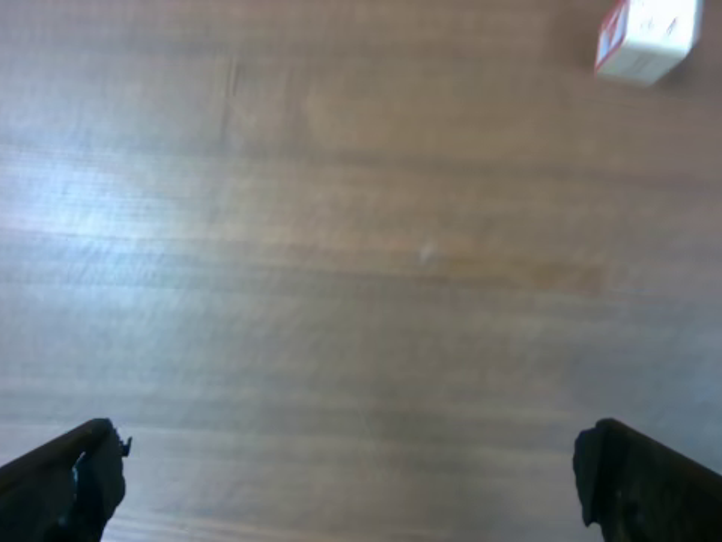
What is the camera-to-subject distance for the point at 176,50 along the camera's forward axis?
25.4 centimetres

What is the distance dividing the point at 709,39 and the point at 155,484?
0.359m

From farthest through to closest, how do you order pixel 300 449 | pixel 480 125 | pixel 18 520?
1. pixel 480 125
2. pixel 300 449
3. pixel 18 520

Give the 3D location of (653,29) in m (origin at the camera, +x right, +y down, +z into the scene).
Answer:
(0.136, -0.112, 0.226)

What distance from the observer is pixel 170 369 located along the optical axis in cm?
23.2

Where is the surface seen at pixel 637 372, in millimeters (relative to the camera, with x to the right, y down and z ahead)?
(133, 49, 235)

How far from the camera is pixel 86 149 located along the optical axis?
0.809 ft

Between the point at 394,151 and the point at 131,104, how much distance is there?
0.453 feet

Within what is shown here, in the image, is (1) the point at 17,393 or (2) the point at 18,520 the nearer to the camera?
(2) the point at 18,520

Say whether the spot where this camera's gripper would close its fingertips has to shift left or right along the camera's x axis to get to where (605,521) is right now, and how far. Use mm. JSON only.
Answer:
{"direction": "right", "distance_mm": 46}

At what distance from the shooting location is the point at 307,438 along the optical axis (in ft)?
0.752

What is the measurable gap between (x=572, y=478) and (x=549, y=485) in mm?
11

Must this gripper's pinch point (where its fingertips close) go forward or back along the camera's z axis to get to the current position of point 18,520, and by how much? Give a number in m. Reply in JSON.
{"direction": "back", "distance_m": 0.028}

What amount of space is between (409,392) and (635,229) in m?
0.139

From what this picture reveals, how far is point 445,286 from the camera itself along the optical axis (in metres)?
0.239

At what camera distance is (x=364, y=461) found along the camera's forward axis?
22.8 cm

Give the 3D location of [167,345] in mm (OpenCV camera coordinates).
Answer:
(-93, 36, 234)

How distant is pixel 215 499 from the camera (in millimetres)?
225

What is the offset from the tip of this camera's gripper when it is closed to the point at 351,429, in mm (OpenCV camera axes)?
(-3, 41, 135)

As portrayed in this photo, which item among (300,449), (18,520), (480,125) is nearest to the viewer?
(18,520)

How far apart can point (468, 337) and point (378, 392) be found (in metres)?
0.051

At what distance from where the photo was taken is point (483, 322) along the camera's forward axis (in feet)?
0.777

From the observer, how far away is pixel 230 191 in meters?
0.245

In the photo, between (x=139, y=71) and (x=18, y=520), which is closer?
(x=18, y=520)

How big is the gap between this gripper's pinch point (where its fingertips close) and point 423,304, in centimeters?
14.7

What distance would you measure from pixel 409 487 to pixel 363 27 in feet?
0.760
